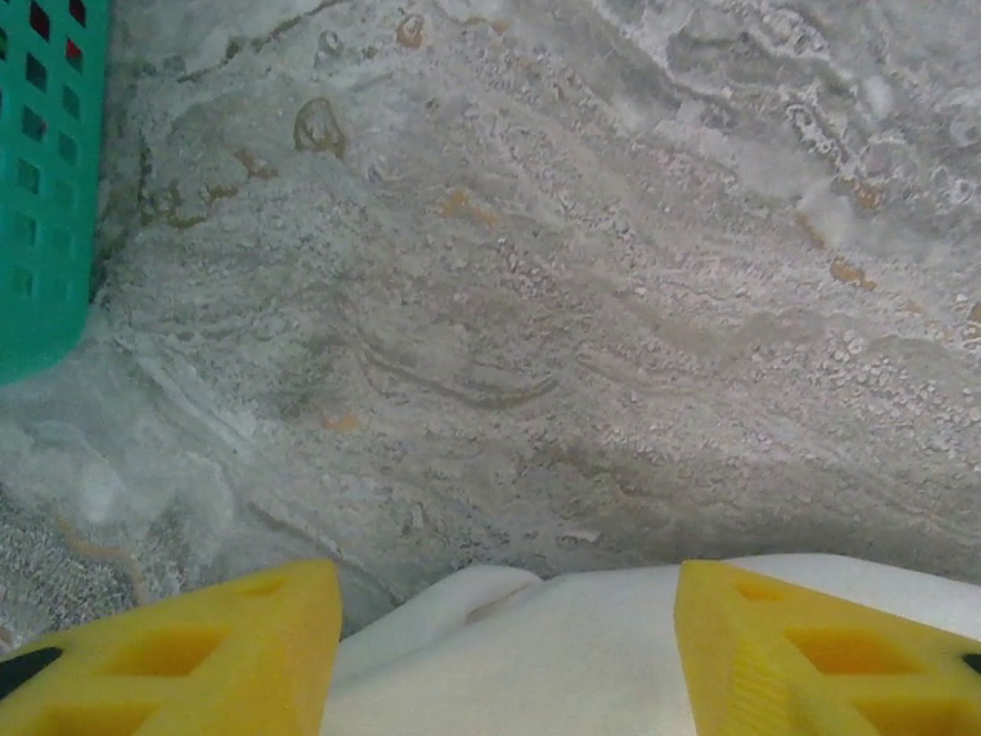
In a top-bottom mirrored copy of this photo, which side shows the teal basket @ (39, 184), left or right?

Left

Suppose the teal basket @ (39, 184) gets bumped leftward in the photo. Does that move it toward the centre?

No

